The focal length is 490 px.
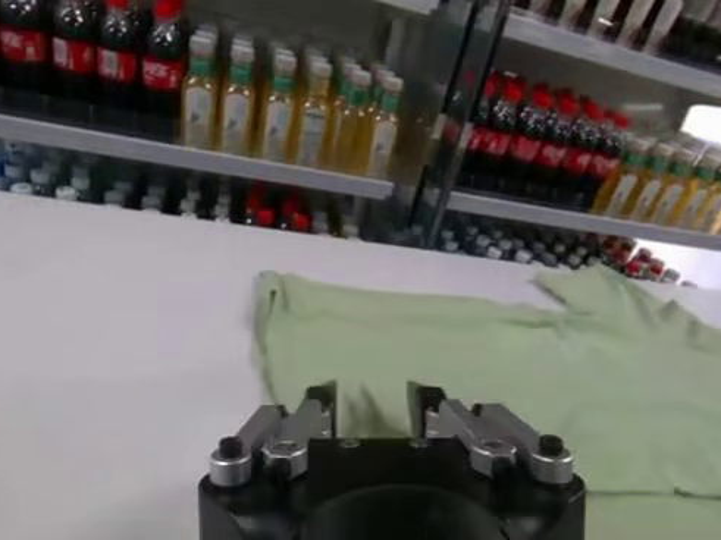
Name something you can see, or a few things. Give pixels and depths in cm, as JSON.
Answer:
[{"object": "shirt", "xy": [566, 389], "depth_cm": 39.7}]

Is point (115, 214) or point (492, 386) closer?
point (492, 386)

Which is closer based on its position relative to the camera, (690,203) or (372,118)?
(372,118)

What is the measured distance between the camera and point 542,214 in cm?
113.4

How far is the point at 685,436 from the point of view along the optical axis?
0.381 meters

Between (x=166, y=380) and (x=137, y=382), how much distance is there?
1.7 centimetres

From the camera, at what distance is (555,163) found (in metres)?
1.105

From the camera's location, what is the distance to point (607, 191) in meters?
1.195

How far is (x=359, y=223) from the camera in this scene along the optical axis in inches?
45.82

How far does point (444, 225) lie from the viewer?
1322mm

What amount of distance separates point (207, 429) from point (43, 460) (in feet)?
0.262

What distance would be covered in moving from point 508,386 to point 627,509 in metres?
0.110

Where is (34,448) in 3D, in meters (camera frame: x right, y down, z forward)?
(-0.161, 0.088, 0.231)

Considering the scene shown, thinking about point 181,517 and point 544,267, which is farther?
point 544,267

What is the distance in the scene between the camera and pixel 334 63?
99.2 centimetres

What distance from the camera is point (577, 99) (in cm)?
126.9

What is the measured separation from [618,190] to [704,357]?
0.772m

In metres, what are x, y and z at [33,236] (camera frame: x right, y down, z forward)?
(-0.268, -0.027, 0.386)
